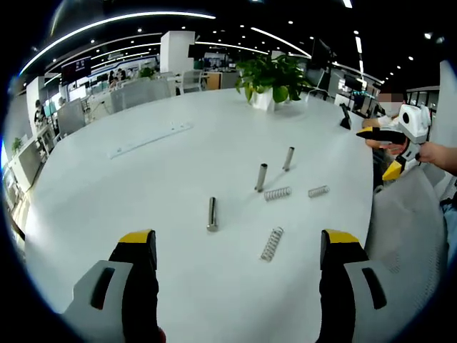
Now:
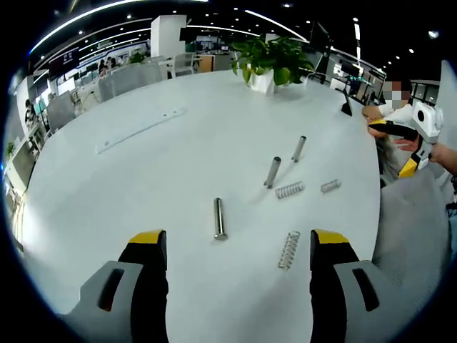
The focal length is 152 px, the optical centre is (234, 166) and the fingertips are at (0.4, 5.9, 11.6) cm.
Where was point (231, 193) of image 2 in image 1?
[225, 194]
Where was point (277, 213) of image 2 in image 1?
[264, 213]
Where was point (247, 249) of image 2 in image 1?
[235, 241]
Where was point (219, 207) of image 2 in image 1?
[214, 205]
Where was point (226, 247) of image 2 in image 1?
[217, 238]
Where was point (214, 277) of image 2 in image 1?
[204, 264]
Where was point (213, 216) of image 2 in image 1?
[208, 212]
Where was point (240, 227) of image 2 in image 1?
[231, 223]
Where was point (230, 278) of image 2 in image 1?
[218, 265]
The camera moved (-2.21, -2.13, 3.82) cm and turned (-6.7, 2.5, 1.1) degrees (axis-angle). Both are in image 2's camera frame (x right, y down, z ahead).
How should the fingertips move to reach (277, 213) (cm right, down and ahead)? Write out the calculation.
Match in image 1: (264, 213)
Lens distortion: small
With the camera's turn undone = (264, 213) rotated by (6.7, -2.5, -1.1) degrees = (257, 193)
Shift in x = 257 - 277 = -20 px
Pixels from centre = 257 - 234 = 23 px
Depth = (focal length * move right - pixels from centre * move ahead) / shift = (152 * (-2.21) - 23 * 3.82) / (-20) = (-335.92 - 87.86) / (-20) = -423.78 / (-20) = 21.2 cm
Right of the camera: about 6.4 cm
Down from the camera: about 6.9 cm
Offset = (right, down, depth) - fingertips = (6.4, 6.9, 21.2) - (0.4, 5.9, 11.6) = (6.0, 1.0, 9.6) cm
Between the fingers? no
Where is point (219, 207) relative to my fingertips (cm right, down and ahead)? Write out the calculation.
Match in image 1: (214, 205)
Lens distortion: small
With the camera's turn undone = (214, 205) rotated by (6.7, -2.5, -1.1) degrees = (208, 187)
Shift in y = 187 - 207 = -20 px
Pixels from centre = 187 - 166 = 21 px
Depth = (focal length * move down - pixels from centre * move ahead) / shift = (152 * (-2.13) - 21 * 3.82) / (-20) = (-323.76 - 80.22) / (-20) = -403.98 / (-20) = 20.2 cm
Right of the camera: about -2.1 cm
Down from the camera: about 5.6 cm
Offset = (right, down, depth) - fingertips = (-2.1, 5.6, 20.2) - (0.4, 5.9, 11.6) = (-2.5, -0.3, 8.6) cm
Between the fingers? no
